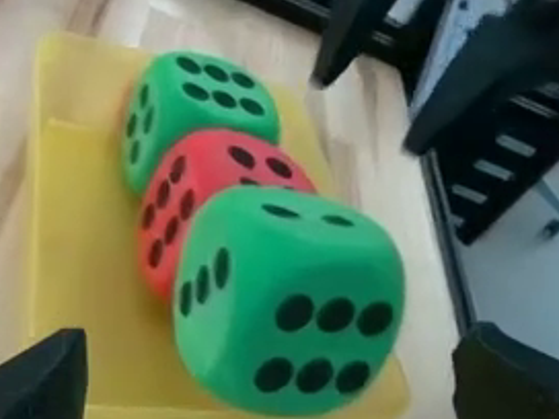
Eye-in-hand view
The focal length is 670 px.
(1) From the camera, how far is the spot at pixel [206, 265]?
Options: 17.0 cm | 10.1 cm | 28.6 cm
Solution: 28.6 cm
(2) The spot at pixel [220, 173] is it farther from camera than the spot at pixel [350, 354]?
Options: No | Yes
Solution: Yes
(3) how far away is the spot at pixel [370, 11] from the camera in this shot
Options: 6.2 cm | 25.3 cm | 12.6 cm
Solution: 25.3 cm
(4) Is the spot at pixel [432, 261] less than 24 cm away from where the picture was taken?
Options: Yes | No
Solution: No
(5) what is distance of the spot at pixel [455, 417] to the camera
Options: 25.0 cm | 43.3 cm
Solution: 43.3 cm
